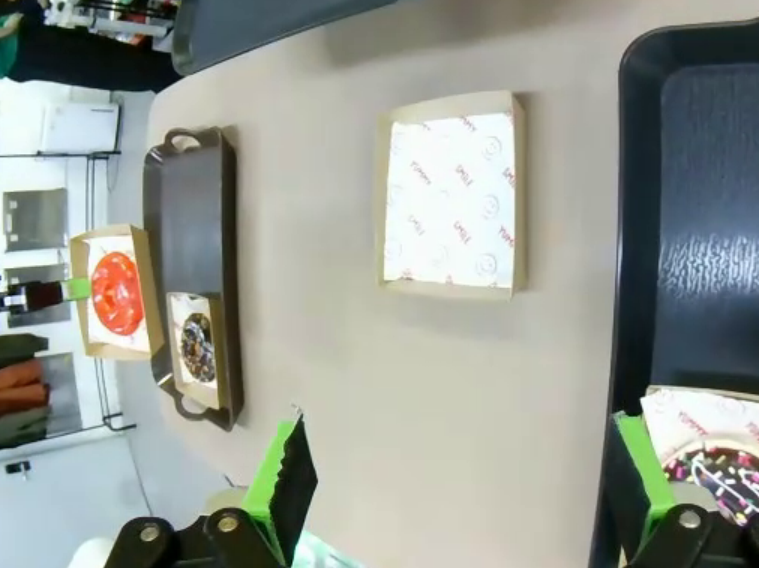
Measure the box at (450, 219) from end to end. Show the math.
True size ≈ 15.4 cm
Edge pixels: (450, 98), (450, 295)
Size in pixels = 295 − 98 = 197 px
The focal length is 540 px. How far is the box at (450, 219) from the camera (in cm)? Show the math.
Distance = focal length × true size / size in pixels = 540 × 15.4 / 197 = 42.2 cm
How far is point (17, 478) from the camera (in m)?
2.775
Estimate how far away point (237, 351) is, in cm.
65.2
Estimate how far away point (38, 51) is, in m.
1.795
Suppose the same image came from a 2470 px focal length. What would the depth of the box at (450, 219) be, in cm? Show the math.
Distance = focal length × true size / size in pixels = 2470 × 15.4 / 197 = 193.1 cm
